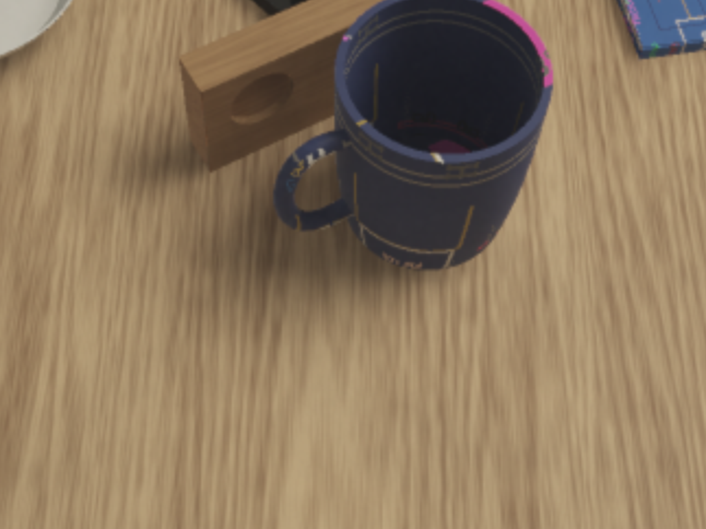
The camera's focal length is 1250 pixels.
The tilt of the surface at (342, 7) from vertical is 90 deg.
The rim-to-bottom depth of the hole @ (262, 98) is 0.5 centimetres.
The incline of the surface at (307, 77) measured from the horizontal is 90 deg.
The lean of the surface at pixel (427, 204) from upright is 1 deg.
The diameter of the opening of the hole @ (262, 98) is 3.6 centimetres.
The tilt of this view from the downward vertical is 28 deg.
